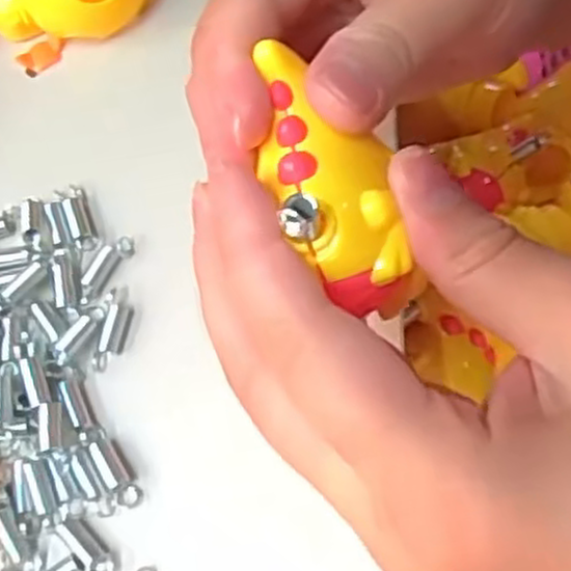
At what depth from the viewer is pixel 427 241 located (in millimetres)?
175

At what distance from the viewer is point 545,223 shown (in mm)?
324

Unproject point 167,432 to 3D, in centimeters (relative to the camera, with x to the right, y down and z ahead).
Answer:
(-3.8, 4.6, 25.8)

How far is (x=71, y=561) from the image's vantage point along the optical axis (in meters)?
0.24

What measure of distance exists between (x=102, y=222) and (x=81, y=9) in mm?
82

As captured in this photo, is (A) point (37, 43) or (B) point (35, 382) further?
(A) point (37, 43)

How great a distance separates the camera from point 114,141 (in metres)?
0.29

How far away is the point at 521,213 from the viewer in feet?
1.07

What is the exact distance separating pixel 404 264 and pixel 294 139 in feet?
0.12

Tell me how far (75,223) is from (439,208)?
0.15m

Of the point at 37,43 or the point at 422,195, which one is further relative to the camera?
the point at 37,43

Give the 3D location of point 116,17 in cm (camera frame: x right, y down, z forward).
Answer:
(-6.5, -10.3, 29.6)

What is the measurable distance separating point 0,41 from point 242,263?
201mm

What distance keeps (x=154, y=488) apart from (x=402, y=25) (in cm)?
15.5

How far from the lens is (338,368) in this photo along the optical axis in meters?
0.15

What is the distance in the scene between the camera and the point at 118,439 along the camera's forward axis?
10.15 inches

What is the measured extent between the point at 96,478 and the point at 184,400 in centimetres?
3.6

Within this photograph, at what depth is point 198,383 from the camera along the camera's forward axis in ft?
0.86

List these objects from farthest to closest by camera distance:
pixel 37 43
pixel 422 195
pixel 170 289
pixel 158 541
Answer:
1. pixel 37 43
2. pixel 170 289
3. pixel 158 541
4. pixel 422 195

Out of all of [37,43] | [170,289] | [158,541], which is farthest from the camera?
[37,43]

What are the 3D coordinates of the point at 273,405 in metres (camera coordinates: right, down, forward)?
(-0.003, 0.025, 0.174)

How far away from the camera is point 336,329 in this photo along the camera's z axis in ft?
0.52

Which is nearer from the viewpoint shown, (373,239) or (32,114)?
(373,239)
